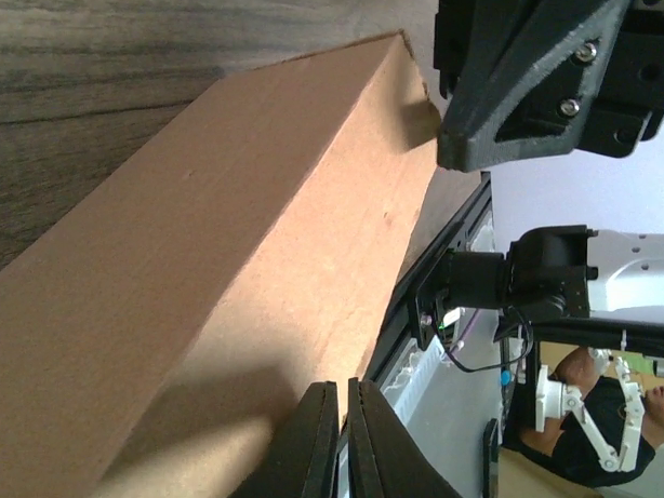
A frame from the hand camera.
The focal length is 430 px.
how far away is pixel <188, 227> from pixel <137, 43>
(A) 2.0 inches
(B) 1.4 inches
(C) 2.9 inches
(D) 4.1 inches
D

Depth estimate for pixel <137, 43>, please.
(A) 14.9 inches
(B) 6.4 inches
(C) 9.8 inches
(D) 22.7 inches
B

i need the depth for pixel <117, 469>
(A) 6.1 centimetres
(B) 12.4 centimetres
A

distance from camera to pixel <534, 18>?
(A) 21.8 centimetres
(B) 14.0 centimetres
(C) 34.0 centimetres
B

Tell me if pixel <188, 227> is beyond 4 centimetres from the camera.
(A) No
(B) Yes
B

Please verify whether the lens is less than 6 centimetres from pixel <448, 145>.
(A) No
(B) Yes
A

